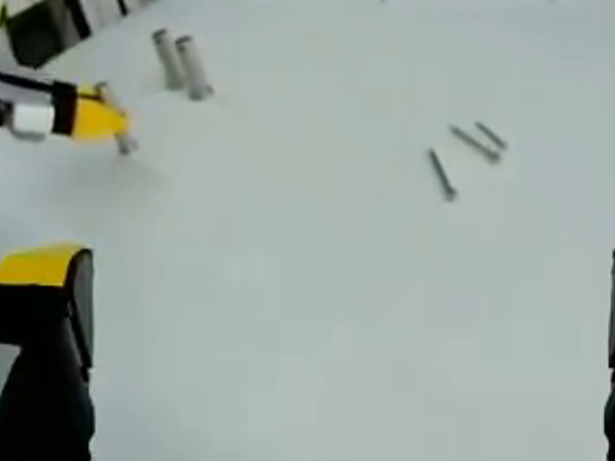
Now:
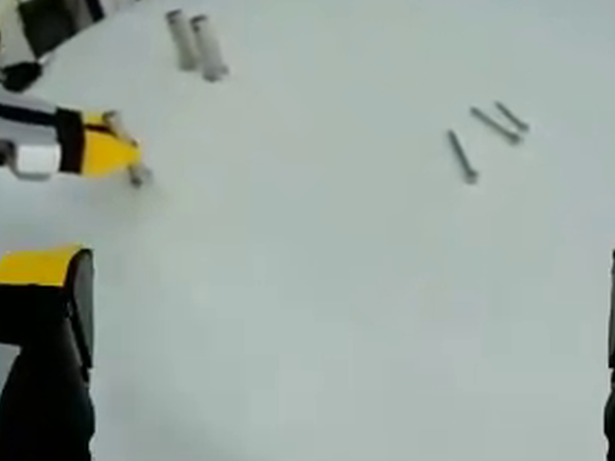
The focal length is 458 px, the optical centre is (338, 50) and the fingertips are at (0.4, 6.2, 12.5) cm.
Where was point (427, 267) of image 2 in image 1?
[411, 281]
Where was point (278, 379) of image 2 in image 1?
[268, 386]
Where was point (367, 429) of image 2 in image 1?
[356, 434]
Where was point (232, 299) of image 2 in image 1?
[222, 309]
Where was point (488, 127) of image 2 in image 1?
[469, 146]
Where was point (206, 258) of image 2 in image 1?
[196, 269]
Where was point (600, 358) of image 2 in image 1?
[599, 360]
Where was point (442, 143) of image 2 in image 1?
[423, 162]
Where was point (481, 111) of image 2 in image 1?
[462, 130]
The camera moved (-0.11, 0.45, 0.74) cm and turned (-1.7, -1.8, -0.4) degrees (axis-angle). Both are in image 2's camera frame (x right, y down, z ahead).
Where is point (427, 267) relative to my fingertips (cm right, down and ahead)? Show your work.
In image 1: (411, 281)
Lens distortion: too large to triangulate
Depth ≈ 21.8 cm
Right of the camera ≈ 4.7 cm
Down from the camera ≈ 11.4 cm
From the fingertips = (right, down, depth) - fingertips = (4.7, 11.4, 21.8) - (0.4, 6.2, 12.5) = (4.3, 5.2, 9.3) cm
Is that point where the fingertips would close? no
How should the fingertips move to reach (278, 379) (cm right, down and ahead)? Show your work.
In image 1: (268, 386)
Lens distortion: too large to triangulate
Depth ≈ 17.2 cm
Right of the camera ≈ -2.8 cm
Down from the camera ≈ 15.4 cm
From the fingertips = (right, down, depth) - fingertips = (-2.8, 15.4, 17.2) - (0.4, 6.2, 12.5) = (-3.2, 9.2, 4.7) cm
Is that point where the fingertips would close? no
